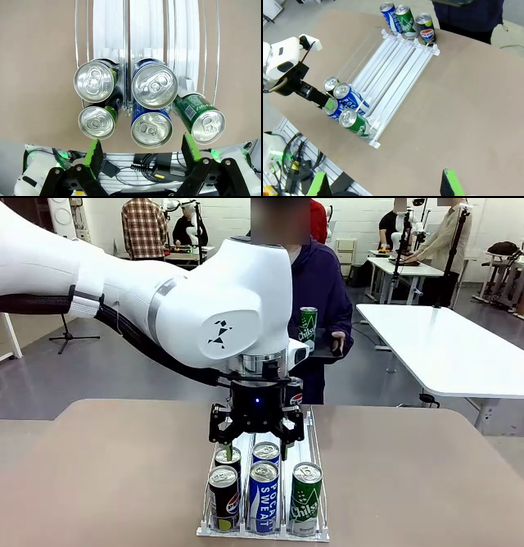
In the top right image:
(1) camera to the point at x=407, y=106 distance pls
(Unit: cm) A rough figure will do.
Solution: 63 cm
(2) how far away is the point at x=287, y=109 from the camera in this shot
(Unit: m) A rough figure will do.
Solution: 0.82 m
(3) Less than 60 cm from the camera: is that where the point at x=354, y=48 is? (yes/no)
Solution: no
